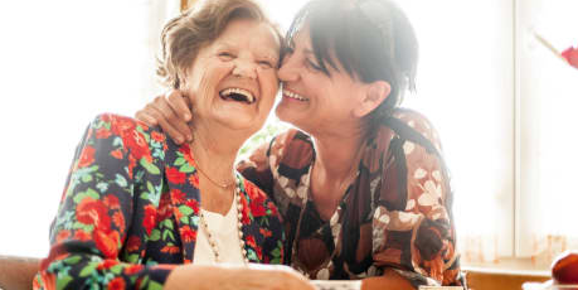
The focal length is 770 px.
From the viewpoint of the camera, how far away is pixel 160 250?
133 centimetres

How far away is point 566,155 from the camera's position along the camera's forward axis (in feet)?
12.3

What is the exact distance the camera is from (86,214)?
44.5 inches

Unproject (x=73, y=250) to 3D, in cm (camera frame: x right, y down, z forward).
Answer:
(-30, 15, 108)

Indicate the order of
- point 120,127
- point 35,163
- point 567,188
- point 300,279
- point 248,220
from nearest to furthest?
point 300,279, point 120,127, point 248,220, point 35,163, point 567,188

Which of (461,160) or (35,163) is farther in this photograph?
(461,160)

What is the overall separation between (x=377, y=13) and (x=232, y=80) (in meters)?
0.45

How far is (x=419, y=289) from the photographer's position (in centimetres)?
127

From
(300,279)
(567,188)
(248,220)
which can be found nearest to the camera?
(300,279)

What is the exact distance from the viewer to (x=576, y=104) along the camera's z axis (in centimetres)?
374

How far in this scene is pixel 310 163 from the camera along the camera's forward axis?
6.14 feet

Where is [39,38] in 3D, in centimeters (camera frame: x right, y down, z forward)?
(-99, -42, 310)

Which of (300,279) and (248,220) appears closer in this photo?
(300,279)

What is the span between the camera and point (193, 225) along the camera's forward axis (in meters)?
1.38

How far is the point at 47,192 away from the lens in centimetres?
305

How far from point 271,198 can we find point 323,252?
242 mm

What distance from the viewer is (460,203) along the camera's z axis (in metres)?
3.86

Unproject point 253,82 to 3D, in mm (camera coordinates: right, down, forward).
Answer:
(-73, -129, 1590)

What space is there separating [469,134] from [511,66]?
0.43 metres

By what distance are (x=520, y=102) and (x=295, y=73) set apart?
250 centimetres

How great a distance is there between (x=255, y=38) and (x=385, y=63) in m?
0.35

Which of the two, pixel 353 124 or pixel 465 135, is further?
pixel 465 135

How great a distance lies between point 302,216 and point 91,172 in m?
0.65
